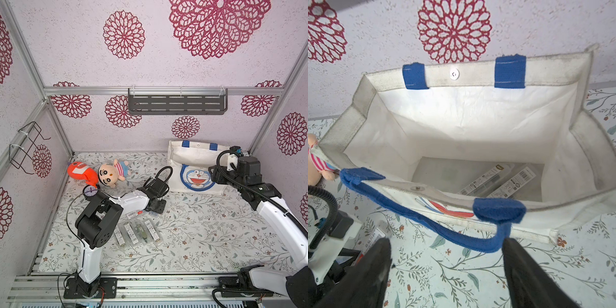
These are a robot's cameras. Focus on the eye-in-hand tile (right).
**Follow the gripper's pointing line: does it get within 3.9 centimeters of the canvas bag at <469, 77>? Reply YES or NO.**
NO

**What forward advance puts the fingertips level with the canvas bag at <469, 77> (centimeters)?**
20.1

